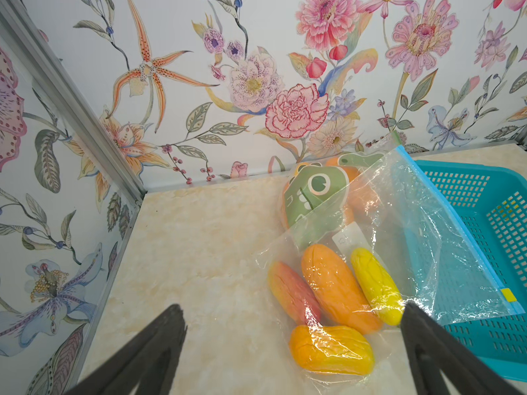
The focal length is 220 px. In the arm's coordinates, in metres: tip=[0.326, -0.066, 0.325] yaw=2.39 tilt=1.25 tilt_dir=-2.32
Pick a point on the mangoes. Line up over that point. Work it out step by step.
Mangoes: pixel (337, 286)
Spot straight below the gripper: (296, 394)
Gap right in the image ≈ 0.065 m
Gap up in the image ≈ 0.115 m
Image right, in the arm's axes = (cos(yaw), sin(yaw)) = (cos(2.39), sin(2.39)) = (-0.731, 0.683)
Image up, in the arm's axes = (-sin(yaw), cos(yaw)) = (-0.683, -0.731)
Move = gap right × image right + gap up × image up = 0.065 × (-0.731, 0.683) + 0.115 × (-0.683, -0.731) = (-0.126, -0.040) m
Target = tip + move = (0.326, -0.066) + (-0.126, -0.040) = (0.200, -0.106) m
Length of the move = √((-0.126)² + (-0.040)²) = 0.132 m
Lined up before moving (within 0.02 m)? 0.132 ≥ 0.02, so no
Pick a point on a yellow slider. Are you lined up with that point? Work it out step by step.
Yellow slider: pixel (508, 293)
Spot straight below the gripper: (296, 394)
Gap right in the image ≈ 0.253 m
Gap up in the image ≈ 0.074 m
Image right, in the arm's axes = (cos(yaw), sin(yaw)) = (cos(2.39), sin(2.39)) = (-0.731, 0.683)
Image up, in the arm's axes = (-sin(yaw), cos(yaw)) = (-0.683, -0.731)
Move = gap right × image right + gap up × image up = 0.253 × (-0.731, 0.683) + 0.074 × (-0.683, -0.731) = (-0.235, 0.119) m
Target = tip + move = (0.326, -0.066) + (-0.235, 0.119) = (0.091, 0.053) m
Length of the move = √((-0.235)² + 0.119²) = 0.263 m
Lined up (within 0.02 m)? 0.263 ≥ 0.02, so no
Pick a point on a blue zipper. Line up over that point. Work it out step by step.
Blue zipper: pixel (460, 225)
Spot straight below the gripper: (296, 394)
Gap right in the image ≈ 0.238 m
Gap up in the image ≈ 0.161 m
Image right, in the arm's axes = (cos(yaw), sin(yaw)) = (cos(2.39), sin(2.39)) = (-0.731, 0.683)
Image up, in the arm's axes = (-sin(yaw), cos(yaw)) = (-0.683, -0.731)
Move = gap right × image right + gap up × image up = 0.238 × (-0.731, 0.683) + 0.161 × (-0.683, -0.731) = (-0.284, 0.045) m
Target = tip + move = (0.326, -0.066) + (-0.284, 0.045) = (0.042, -0.021) m
Length of the move = √((-0.284)² + 0.045²) = 0.288 m
Lined up before moving (within 0.02 m)? 0.288 ≥ 0.02, so no
